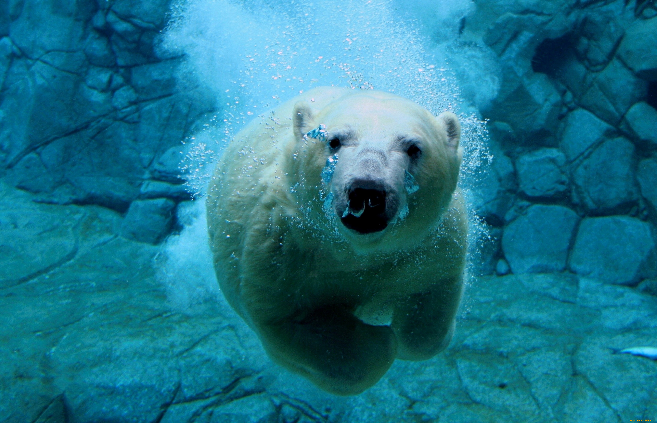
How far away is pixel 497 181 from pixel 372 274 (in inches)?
274

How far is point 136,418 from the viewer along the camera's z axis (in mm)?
4211

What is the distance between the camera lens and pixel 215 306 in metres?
7.03

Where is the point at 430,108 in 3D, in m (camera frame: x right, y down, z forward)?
(1.09, -1.10, 4.75)

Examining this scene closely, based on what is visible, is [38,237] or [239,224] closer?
[239,224]

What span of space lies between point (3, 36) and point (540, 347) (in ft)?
42.3

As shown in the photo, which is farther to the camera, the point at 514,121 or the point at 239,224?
the point at 514,121

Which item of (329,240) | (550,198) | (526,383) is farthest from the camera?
(550,198)

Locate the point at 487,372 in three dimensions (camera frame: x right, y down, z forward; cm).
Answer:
(176, 178, 494)

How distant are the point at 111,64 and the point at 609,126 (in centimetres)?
1000

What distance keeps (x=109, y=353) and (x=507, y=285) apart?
6100mm

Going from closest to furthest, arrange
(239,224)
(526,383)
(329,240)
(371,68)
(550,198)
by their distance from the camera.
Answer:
(329,240) < (239,224) < (526,383) < (371,68) < (550,198)

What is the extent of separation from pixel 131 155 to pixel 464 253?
9.04 m

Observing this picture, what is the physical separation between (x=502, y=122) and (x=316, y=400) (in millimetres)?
6437

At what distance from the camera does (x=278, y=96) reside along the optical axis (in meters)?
7.35

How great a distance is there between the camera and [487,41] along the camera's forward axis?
852cm

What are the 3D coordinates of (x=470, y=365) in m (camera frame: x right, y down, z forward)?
(1.62, 1.75, 5.07)

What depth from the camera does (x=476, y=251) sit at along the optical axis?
329 inches

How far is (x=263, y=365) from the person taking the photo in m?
4.92

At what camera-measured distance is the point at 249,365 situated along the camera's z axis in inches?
193

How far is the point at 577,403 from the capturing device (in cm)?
441

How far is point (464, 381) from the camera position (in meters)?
4.80

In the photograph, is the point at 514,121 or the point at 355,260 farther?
the point at 514,121
